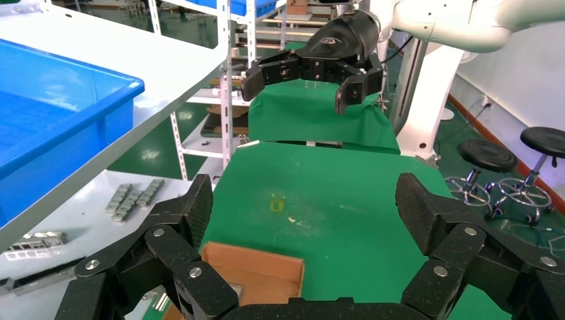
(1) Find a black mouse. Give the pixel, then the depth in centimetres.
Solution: No black mouse visible.
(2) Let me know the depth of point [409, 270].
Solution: 54.3cm.
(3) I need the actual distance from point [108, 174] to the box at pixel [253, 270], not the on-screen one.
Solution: 68.5cm.
